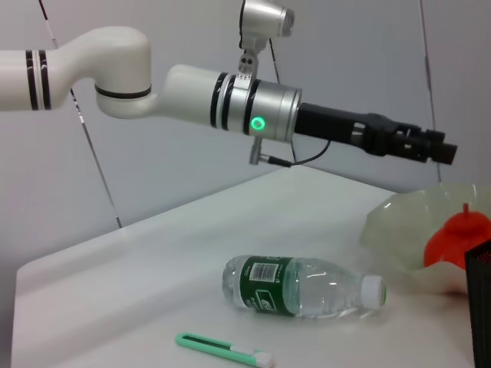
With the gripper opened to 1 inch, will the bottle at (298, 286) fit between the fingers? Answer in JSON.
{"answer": false}

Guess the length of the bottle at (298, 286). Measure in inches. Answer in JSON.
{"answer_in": 7.2}

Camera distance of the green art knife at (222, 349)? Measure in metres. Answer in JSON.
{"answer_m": 0.473}

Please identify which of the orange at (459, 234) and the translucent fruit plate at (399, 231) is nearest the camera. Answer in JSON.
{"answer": "orange"}

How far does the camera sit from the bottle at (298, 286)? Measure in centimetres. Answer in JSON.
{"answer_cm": 48.5}

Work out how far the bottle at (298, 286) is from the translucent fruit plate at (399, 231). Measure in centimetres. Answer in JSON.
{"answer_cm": 17.2}

